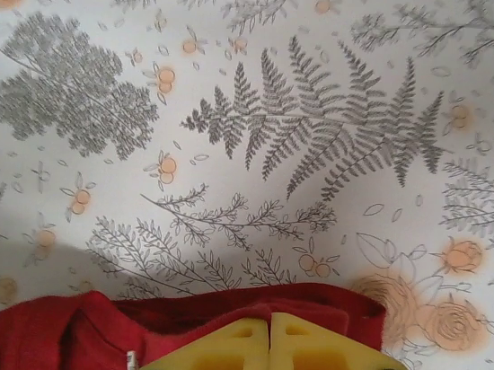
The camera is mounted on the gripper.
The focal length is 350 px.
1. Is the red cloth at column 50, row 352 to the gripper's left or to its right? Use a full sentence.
To reach the red cloth at column 50, row 352, the hand has to go left.
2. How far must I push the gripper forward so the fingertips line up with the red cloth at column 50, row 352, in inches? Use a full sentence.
The forward offset of the red cloth at column 50, row 352 from the gripper's fingertips along the tool axis is 2.5 inches.
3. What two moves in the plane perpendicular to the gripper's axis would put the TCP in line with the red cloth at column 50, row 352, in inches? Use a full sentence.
Aligning the claw with the red cloth at column 50, row 352 in the gripper's frame takes 4.5 inches to the left and 3.2 inches down.
